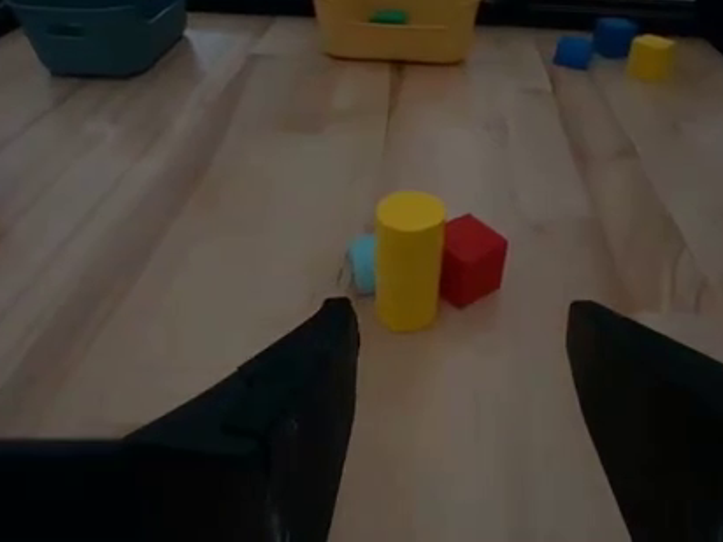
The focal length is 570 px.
Q: As the wrist camera sees it, which direction, left or right, takes the gripper away from contact with the light blue block at (358, 251)?
A: Right.
Q: When the red cube at (476, 246) and the light blue block at (358, 251) are slid together sideways, which edge of the red cube at (476, 246) makes contact, left or right?
A: Left.
